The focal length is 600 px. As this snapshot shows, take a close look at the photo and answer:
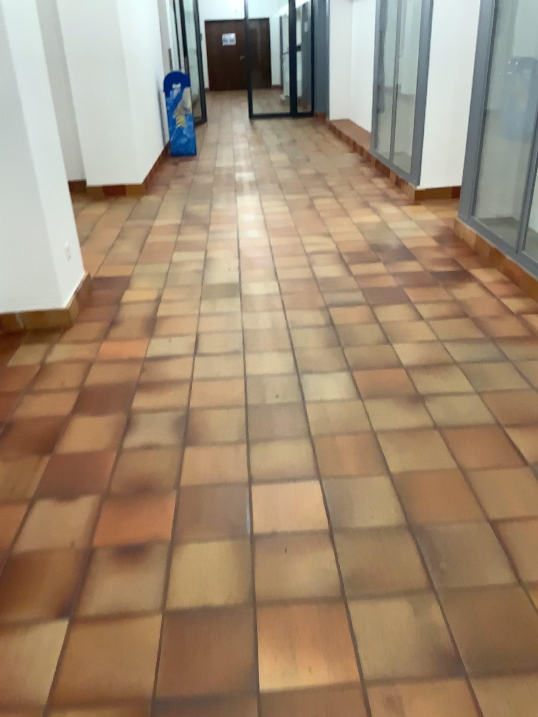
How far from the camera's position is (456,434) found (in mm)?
2342

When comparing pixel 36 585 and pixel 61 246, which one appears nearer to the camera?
pixel 36 585

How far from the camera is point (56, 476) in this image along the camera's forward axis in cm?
221

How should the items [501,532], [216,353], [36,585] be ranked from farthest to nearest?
[216,353]
[501,532]
[36,585]

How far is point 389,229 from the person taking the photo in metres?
4.87

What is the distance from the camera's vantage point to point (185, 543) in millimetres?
1873

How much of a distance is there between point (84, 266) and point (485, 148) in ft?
10.1

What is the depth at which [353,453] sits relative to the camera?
88.6 inches

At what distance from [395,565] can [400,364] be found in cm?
128

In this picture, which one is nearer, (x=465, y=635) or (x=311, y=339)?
(x=465, y=635)

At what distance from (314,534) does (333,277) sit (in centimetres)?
236

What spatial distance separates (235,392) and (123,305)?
1.30 m

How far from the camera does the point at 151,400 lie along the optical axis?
2648mm

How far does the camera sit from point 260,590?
1.69 metres

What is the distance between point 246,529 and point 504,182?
3575 mm

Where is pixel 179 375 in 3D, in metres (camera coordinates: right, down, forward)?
(-0.42, 0.12, 2.84)

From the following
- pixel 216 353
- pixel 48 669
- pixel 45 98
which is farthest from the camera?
pixel 45 98

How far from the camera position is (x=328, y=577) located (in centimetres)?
173

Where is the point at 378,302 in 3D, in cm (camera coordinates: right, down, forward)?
(65, -29, 357)

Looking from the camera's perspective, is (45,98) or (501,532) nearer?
(501,532)

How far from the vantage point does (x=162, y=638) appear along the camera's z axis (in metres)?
1.57

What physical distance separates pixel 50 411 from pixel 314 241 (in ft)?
8.79

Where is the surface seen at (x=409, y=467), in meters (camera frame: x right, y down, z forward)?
(0.51, 0.42, 2.17)
